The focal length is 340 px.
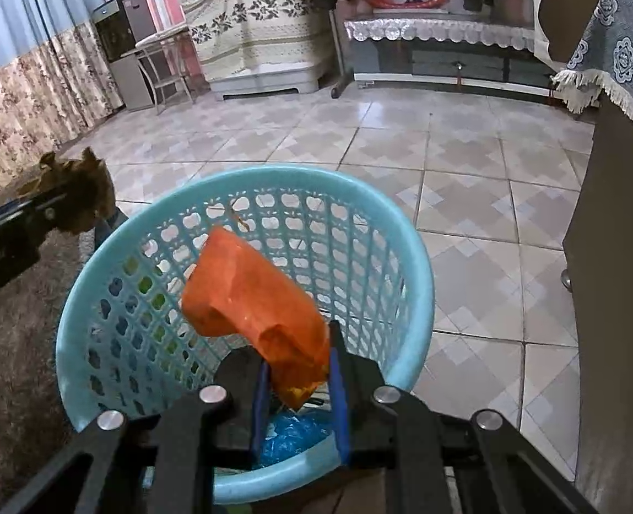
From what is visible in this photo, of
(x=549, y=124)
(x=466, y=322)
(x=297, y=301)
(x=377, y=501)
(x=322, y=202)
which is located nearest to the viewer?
(x=297, y=301)

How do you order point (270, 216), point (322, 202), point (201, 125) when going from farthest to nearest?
1. point (201, 125)
2. point (270, 216)
3. point (322, 202)

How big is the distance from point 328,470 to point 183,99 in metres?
2.678

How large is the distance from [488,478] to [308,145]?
4.540 ft

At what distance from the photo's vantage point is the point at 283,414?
0.322 m

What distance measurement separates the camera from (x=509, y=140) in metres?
1.160

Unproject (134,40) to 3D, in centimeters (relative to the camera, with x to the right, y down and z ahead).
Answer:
(-139.3, -167.0, 195.3)

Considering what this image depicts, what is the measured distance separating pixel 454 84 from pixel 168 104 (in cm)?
202.5

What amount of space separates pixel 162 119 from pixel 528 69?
2272 millimetres

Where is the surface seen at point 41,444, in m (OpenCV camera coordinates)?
(-0.154, 0.111, 0.122)

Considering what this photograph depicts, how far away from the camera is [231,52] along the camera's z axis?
5.484 ft

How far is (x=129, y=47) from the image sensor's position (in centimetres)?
199.7

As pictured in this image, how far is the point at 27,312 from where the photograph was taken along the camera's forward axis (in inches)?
7.89

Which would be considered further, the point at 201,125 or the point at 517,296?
the point at 201,125

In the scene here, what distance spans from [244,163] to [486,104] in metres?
1.203

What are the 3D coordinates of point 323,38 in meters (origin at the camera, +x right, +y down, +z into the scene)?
(0.053, -1.251, 1.661)

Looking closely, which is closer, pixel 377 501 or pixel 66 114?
pixel 377 501

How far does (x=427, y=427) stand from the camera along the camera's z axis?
2.54 inches

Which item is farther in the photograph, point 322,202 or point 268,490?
point 322,202

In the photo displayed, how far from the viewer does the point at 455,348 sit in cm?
65.2

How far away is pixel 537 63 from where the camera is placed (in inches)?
49.80

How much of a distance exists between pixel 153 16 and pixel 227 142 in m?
1.746

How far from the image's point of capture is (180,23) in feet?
6.364
